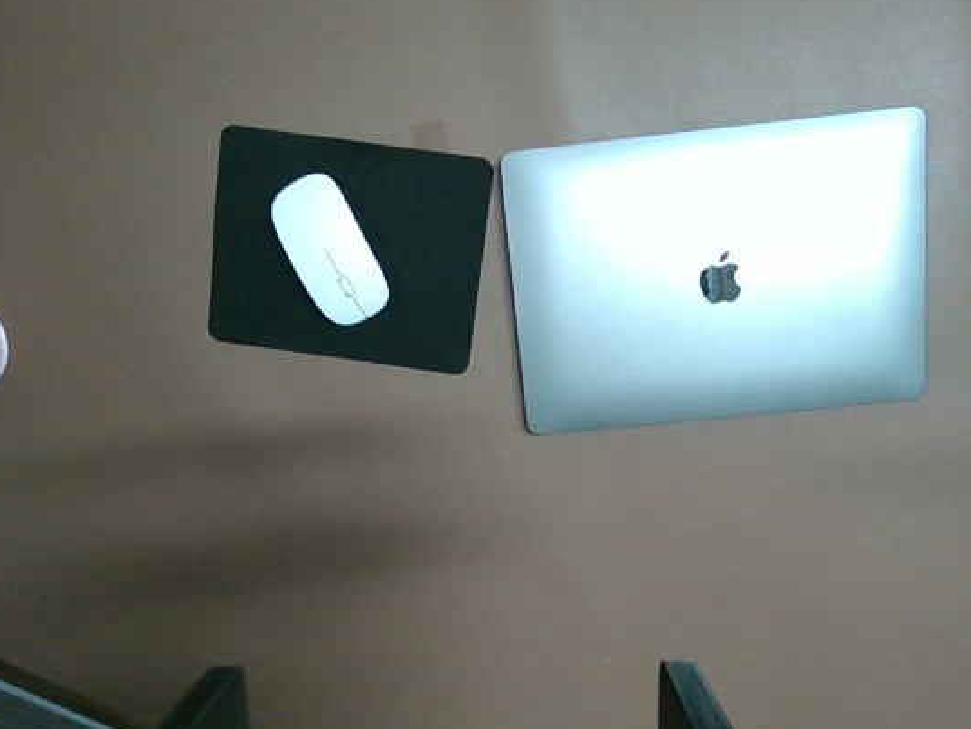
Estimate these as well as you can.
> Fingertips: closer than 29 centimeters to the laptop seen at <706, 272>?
no
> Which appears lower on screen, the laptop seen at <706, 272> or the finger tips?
the finger tips
